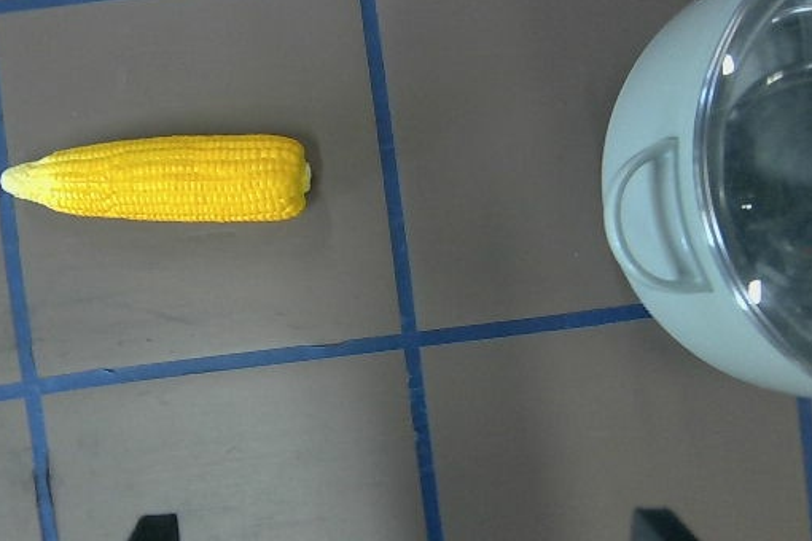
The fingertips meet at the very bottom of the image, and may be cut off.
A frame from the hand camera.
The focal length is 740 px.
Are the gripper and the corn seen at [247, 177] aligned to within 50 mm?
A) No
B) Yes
A
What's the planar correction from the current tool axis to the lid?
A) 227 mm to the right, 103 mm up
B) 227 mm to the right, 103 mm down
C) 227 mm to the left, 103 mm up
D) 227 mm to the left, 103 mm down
A
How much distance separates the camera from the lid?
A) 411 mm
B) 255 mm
A
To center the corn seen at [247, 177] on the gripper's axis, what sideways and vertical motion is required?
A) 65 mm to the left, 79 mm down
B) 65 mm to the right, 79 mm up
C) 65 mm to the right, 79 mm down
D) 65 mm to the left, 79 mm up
D
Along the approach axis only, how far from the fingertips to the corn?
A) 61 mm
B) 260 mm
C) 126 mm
B
